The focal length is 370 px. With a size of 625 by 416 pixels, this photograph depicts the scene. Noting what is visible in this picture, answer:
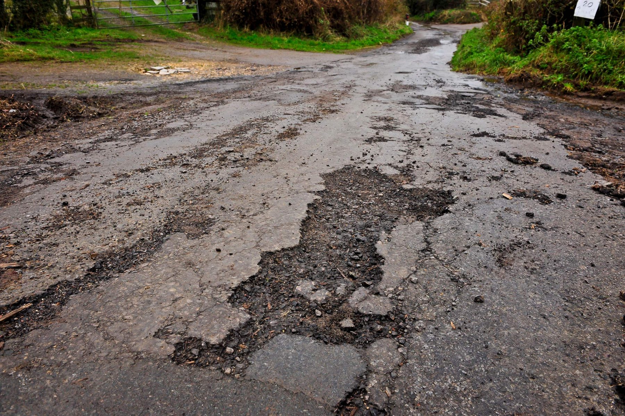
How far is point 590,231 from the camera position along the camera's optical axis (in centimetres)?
306

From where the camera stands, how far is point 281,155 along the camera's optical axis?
14.9ft

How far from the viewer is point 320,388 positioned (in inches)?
69.7

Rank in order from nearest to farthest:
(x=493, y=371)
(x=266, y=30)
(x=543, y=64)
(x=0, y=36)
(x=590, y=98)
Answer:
(x=493, y=371), (x=590, y=98), (x=543, y=64), (x=0, y=36), (x=266, y=30)

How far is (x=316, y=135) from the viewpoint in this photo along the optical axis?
207 inches

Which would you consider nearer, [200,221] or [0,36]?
[200,221]

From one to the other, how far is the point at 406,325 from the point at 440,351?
0.78ft

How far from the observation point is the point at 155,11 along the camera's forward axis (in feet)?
70.7

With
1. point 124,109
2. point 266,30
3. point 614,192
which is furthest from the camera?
point 266,30

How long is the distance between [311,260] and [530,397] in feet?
4.93

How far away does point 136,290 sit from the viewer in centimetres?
235

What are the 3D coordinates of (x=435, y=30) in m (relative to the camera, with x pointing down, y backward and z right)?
(-13.40, -27.67, 9.33)

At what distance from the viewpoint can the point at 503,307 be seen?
7.52 ft

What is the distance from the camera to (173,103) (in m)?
6.86

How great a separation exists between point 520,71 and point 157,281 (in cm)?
1036

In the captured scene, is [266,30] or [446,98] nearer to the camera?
[446,98]

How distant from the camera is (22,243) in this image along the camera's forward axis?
2.77 metres

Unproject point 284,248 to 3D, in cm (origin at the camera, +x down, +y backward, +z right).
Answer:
(31, -280, -21)

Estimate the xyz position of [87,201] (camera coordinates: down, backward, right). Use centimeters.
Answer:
(-6, -340, -209)

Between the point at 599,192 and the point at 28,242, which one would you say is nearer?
the point at 28,242

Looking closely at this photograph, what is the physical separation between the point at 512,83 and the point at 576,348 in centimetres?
902

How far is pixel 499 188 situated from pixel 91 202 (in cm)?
399

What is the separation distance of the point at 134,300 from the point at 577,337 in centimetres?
263
